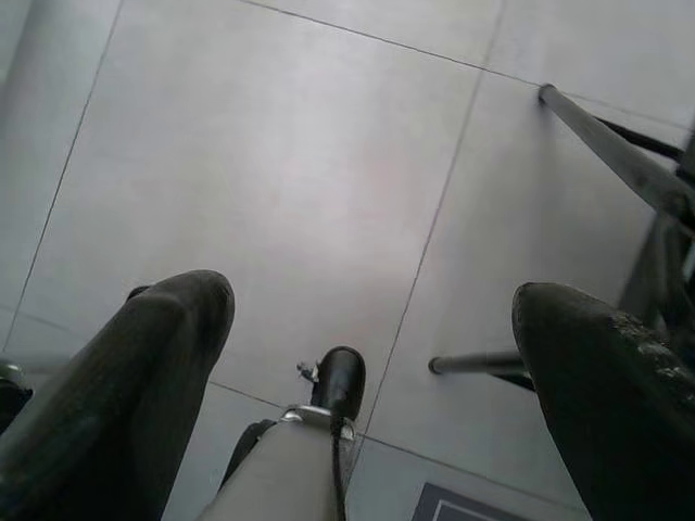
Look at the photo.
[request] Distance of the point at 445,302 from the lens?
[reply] That's 640 mm.
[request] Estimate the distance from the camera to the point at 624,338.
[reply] The depth is 68 mm.
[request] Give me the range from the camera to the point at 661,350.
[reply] 66 mm from the camera.
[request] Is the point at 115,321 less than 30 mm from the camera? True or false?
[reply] False
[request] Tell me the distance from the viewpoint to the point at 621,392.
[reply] Looks like 66 mm.
